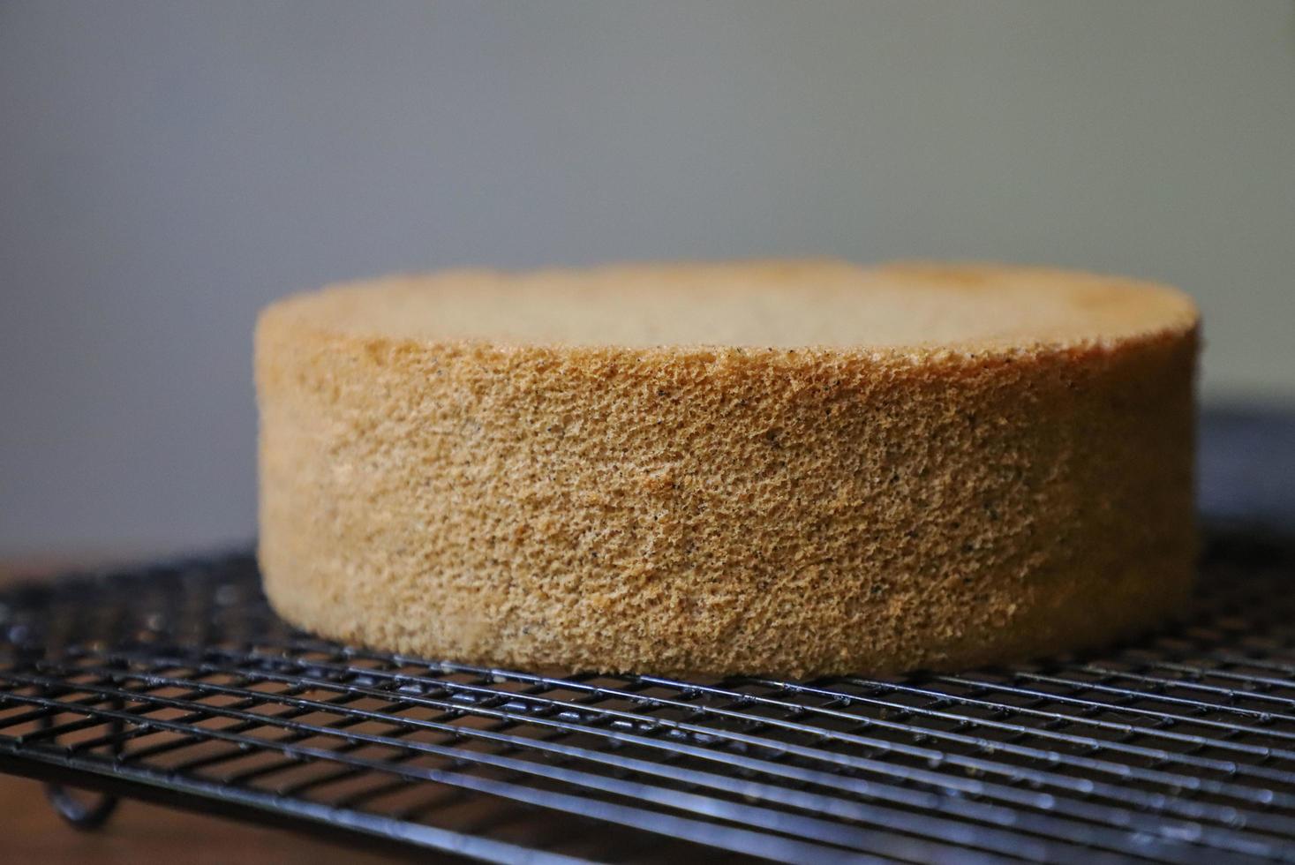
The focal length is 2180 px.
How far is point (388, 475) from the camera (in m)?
0.455
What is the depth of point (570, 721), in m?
0.407
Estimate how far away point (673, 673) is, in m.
0.439
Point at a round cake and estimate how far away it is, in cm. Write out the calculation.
Pixel: (729, 462)
Edges: (263, 469), (1189, 462)
Size in the image = √((1189 - 263)² + (469 - 462)²) = 926 px
Actual size ≈ 18.8 cm
Distance from the camera = focal length × actual size / size in the image = 2180 × 18.8 / 926 = 44.3 cm
